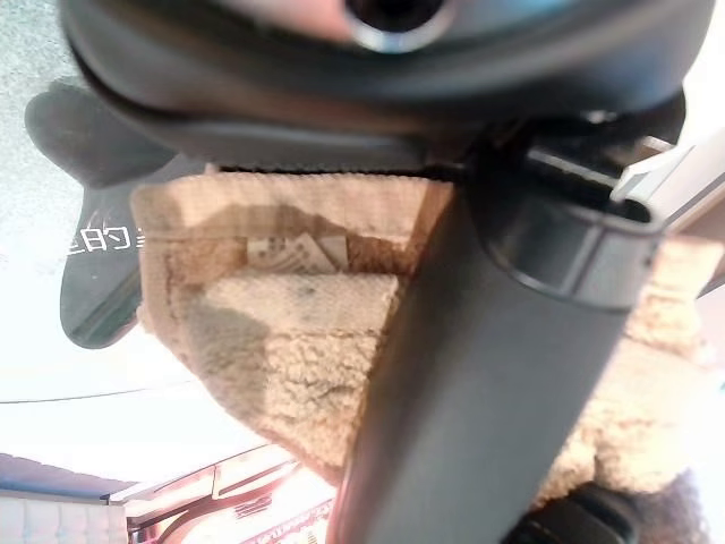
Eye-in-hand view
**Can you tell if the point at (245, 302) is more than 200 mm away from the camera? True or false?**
False.

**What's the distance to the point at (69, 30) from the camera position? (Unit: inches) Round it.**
2 in.

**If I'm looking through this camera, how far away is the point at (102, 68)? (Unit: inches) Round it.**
It's about 2 in away.

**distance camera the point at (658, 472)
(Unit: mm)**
84 mm or so.

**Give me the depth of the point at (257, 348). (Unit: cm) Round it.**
Somewhere near 8 cm.

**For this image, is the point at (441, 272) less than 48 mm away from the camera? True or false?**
False.

